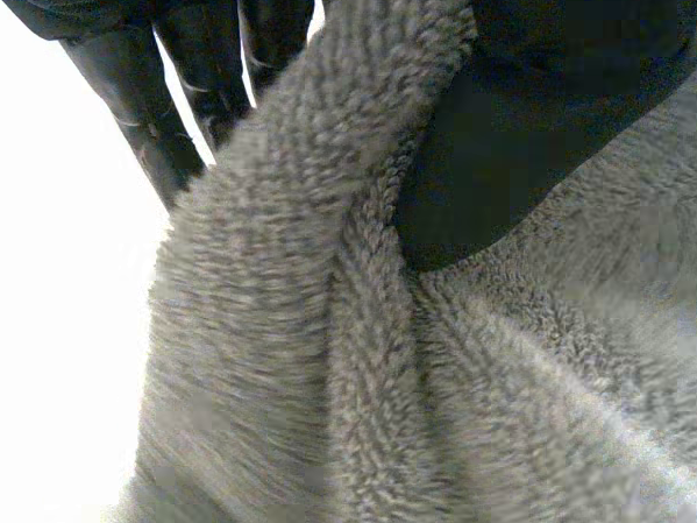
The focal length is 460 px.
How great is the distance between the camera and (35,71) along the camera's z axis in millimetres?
537

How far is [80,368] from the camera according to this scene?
38.7 cm

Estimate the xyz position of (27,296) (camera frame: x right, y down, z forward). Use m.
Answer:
(-0.375, 0.041, 0.524)

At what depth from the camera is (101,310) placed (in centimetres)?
52.8

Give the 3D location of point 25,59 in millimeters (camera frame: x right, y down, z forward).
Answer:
(-380, -236, 529)

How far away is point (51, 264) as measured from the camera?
0.55 metres

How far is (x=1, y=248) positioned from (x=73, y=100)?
0.674 feet

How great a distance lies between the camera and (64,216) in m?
0.56

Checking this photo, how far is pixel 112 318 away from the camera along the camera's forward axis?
494 millimetres

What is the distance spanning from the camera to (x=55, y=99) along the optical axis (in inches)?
21.82

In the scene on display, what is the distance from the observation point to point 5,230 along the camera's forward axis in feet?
1.67

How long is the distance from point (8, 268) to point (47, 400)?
244mm

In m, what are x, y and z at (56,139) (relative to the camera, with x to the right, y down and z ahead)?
(-0.359, -0.150, 0.554)

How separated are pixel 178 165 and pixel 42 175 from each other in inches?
21.01

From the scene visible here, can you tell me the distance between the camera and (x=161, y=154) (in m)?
0.12

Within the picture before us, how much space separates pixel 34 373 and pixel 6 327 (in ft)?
0.50
